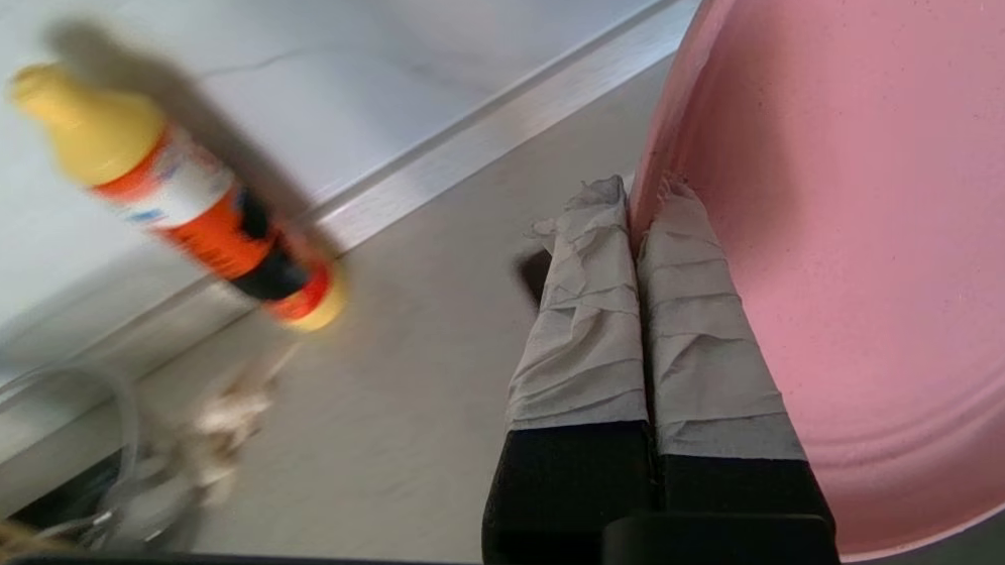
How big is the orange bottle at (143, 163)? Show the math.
Physical size ≈ 25.4 cm
Edges: (19, 72), (340, 309)
Apparent size = √((340 − 19)² + (309 − 72)²) = 399 px
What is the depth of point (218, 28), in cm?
39.1
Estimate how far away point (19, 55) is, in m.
0.353
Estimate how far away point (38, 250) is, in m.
0.434
